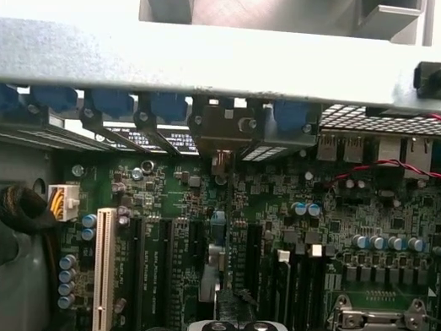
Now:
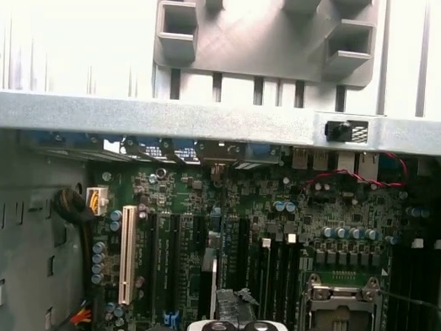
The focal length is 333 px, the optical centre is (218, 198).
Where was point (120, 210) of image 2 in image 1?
[94, 214]
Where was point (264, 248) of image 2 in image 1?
[280, 263]
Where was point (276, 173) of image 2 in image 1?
[295, 166]
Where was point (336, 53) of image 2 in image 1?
[374, 10]
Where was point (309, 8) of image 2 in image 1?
out of view
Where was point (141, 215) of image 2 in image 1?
[121, 221]
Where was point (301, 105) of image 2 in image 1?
hidden
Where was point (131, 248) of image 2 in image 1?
[109, 263]
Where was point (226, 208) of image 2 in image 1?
[231, 212]
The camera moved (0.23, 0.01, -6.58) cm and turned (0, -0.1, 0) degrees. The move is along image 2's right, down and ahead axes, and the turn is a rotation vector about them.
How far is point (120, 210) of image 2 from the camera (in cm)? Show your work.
Match in image 1: (94, 214)
Lens distortion: small
Without the rotation = (94, 214) rotated by (0, 0.1, 0) degrees = (95, 214)
Disparity in x = 95 − 120 = -25 px
Pixels from centre = 95 − 218 = -123 px
Depth = (focal length × move right − pixels from centre × move ahead) ÷ disparity = (333 × 0.23 − (-123) × (-6.58)) ÷ (-25) = (76.59 − 809.34) ÷ (-25) = -732.75 ÷ (-25) = 29.3 cm
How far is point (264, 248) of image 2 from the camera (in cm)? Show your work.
Match in image 1: (280, 263)
Lens distortion: small
Without the rotation = (280, 263) rotated by (0, 0.1, 0) degrees = (281, 263)
Disparity in x = 281 − 264 = 17 px
Pixels from centre = 281 − 218 = 63 px
Depth = (focal length × move right − pixels from centre × move ahead) ÷ disparity = (333 × 0.23 − 63 × (-6.58)) ÷ 17 = (76.59 − (-414.54)) ÷ 17 = 491.13 ÷ 17 = 28.9 cm
